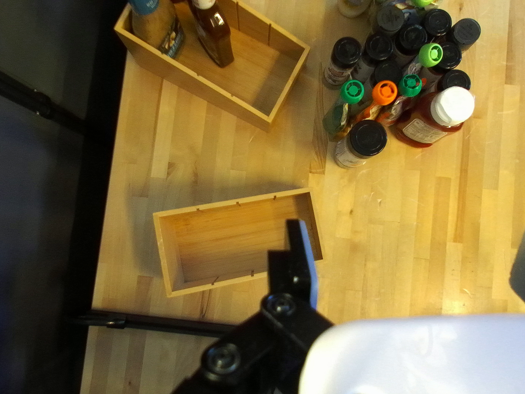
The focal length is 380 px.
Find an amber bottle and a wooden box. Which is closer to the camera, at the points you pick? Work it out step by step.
Amber bottle: pixel (212, 25), depth ≈ 56.8 cm
Wooden box: pixel (217, 237), depth ≈ 67.0 cm
Comparison: 56.8 < 67.0
Closer: amber bottle
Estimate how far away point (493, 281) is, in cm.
67.0
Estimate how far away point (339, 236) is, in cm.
67.7
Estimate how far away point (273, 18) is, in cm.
70.7
